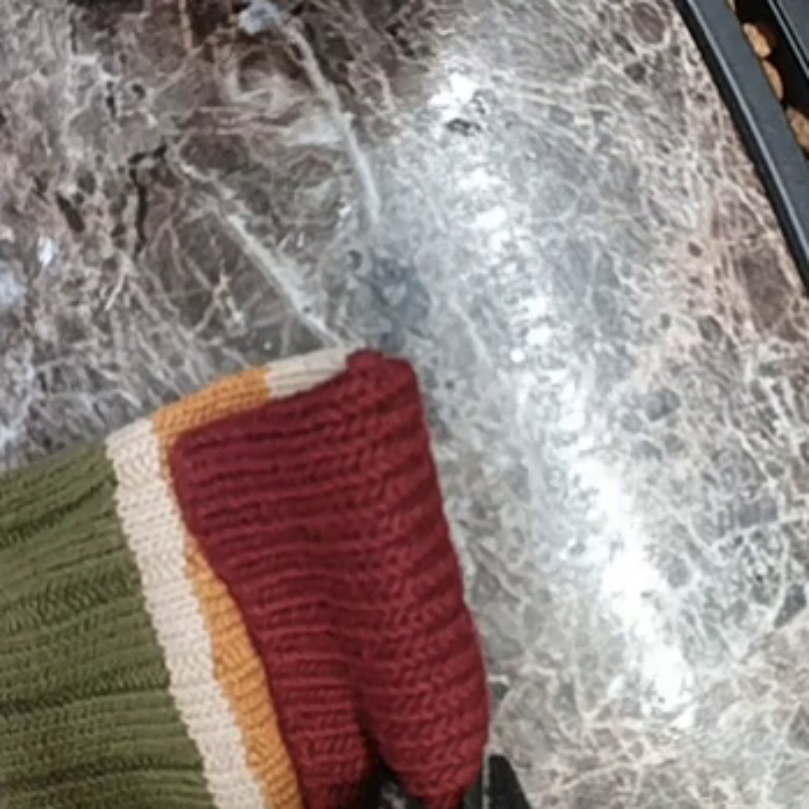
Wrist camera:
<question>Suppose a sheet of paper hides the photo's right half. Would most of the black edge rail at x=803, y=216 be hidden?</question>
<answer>Yes.</answer>
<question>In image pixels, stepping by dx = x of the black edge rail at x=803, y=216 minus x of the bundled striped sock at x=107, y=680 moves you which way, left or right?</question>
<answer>Right.</answer>
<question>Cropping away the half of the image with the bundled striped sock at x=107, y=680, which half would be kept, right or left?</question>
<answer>Right.</answer>
